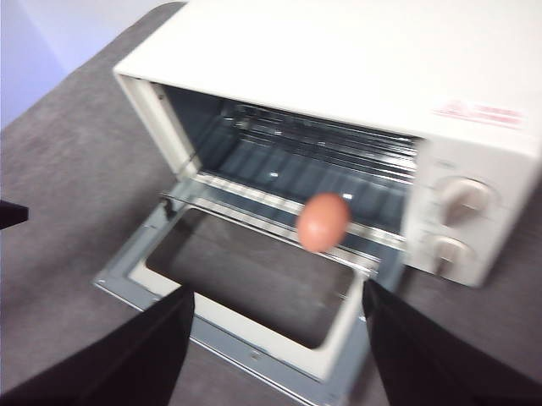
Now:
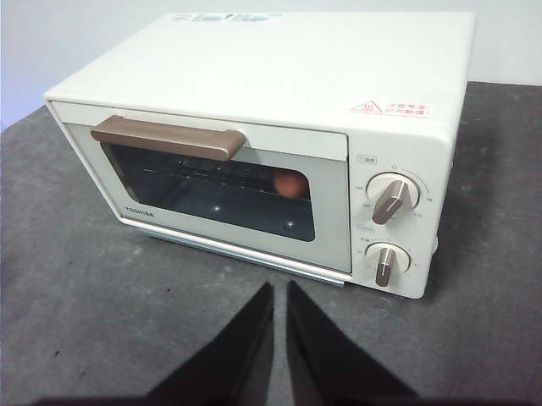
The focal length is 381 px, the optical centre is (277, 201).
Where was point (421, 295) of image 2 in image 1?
[480, 286]
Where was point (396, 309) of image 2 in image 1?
[449, 291]
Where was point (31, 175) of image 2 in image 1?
[95, 128]
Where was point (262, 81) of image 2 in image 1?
[335, 67]
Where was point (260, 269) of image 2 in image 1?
hidden
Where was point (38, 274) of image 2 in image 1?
[110, 229]
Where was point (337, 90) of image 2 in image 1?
[416, 84]
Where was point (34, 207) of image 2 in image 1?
[100, 162]
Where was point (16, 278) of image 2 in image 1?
[91, 232]
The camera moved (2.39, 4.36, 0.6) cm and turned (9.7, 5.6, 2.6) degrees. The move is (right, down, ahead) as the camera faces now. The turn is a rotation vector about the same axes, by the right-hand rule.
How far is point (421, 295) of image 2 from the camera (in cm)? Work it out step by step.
In image 1: (480, 286)
Lens distortion: small
With the camera's turn undone = (480, 286) rotated by (-9.7, -5.6, -2.6) degrees = (448, 342)
Shift in y = 342 - 295 = 47 px
Pixels from centre = 342 - 201 = 141 px
Depth = (focal length · move down - pixels from centre · move ahead) / shift = (381 · 4.36 - 141 · 0.6) / 47 = (1661.16 - 84.6) / 47 = 1576.56 / 47 = 33.5 cm
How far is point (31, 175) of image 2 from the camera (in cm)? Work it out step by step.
In image 1: (95, 128)
Lens distortion: small
With the camera's turn undone = (95, 128) rotated by (-9.7, -5.6, -2.6) degrees = (49, 201)
Shift in y = 201 - 175 = 26 px
Pixels from centre = 201 - 201 = 0 px
Depth = (focal length · move down - pixels from centre · move ahead) / shift = (381 · 4.36 - 0 · 0.6) / 26 = (1661.16 - 0) / 26 = 1661.16 / 26 = 63.9 cm
